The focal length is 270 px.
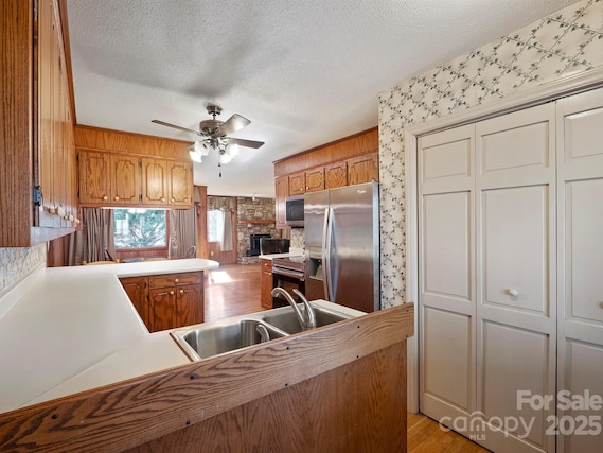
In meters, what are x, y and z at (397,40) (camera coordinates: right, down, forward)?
(0.55, -1.07, 1.59)

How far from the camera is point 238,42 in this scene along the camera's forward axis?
1.55m

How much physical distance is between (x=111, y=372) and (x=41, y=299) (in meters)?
1.29

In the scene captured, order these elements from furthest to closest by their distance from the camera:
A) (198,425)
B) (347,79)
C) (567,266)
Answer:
(347,79) → (567,266) → (198,425)

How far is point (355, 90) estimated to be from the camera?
2168 mm

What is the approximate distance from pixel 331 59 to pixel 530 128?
1.20 m

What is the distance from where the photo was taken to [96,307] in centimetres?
140

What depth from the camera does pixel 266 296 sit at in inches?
170

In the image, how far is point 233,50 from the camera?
1609mm

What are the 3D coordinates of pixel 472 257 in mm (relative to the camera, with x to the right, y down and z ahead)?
(1058, 192, 1744)

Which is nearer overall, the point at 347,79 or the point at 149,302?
the point at 347,79

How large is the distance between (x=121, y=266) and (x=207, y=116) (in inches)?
74.5

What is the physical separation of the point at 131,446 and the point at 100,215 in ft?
22.9

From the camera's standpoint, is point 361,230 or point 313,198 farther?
point 313,198

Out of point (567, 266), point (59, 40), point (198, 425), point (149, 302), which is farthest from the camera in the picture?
point (149, 302)

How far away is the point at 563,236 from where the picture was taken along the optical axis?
1.44 meters

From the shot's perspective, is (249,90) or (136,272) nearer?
(249,90)

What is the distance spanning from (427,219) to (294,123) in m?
1.64

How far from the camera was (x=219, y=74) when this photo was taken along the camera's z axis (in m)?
1.86

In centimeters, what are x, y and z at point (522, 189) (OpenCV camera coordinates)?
(121, -20, 156)

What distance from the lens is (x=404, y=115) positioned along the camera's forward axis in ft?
6.78

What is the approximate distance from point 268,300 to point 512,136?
11.8 ft

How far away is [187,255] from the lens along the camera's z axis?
555 cm
